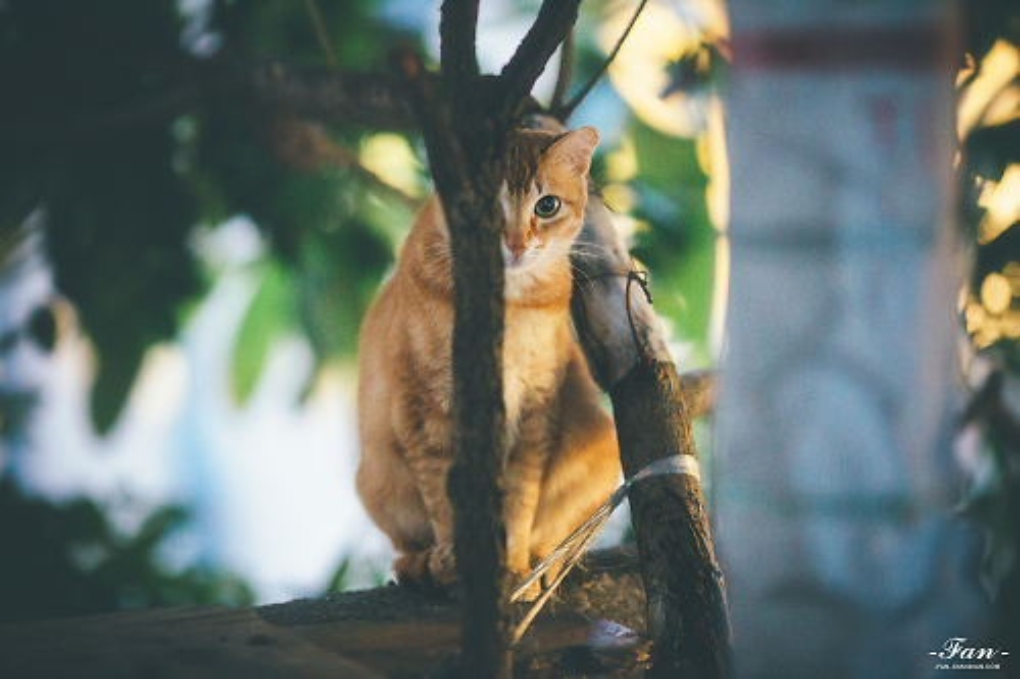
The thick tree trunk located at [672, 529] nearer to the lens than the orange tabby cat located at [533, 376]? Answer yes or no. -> Yes.
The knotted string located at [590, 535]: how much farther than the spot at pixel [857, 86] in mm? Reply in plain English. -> 193 mm behind.
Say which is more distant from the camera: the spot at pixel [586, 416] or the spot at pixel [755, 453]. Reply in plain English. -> The spot at pixel [586, 416] is the farther one.
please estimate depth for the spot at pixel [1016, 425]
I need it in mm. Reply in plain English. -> Approximately 534 mm.
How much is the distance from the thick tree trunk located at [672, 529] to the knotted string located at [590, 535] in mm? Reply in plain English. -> Best guess: 60 mm.
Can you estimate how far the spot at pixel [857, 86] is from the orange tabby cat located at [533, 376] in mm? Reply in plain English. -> Straight line: 410 mm.
